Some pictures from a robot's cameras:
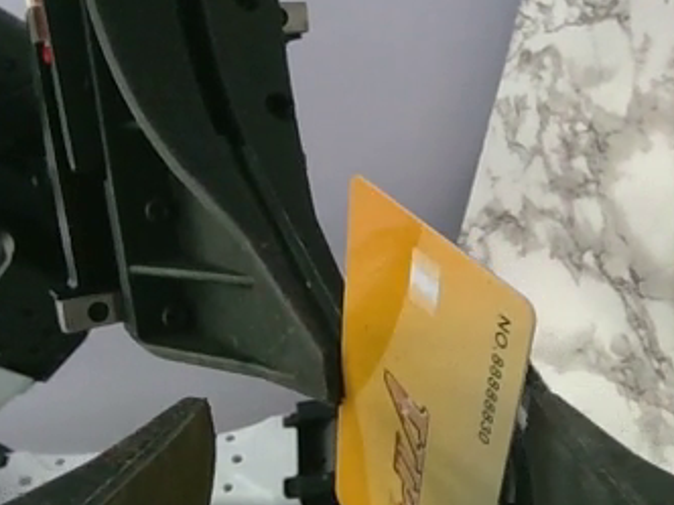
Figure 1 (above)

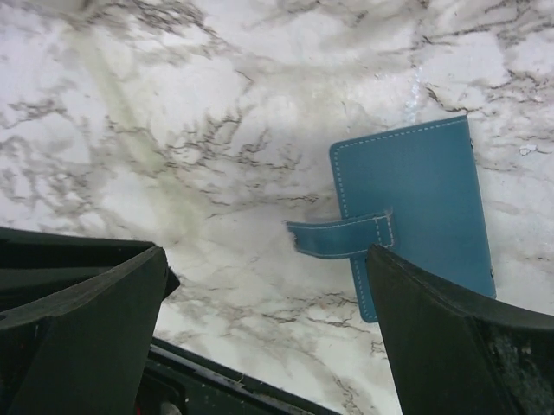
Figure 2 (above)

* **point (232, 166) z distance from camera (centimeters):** 26.6
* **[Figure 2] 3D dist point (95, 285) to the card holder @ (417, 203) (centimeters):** 16.3
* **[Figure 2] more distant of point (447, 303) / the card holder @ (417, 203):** card holder @ (417, 203)
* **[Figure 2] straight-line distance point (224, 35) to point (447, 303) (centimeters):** 23.6
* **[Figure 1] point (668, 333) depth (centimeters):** 37.9
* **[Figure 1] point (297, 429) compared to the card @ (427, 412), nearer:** card @ (427, 412)
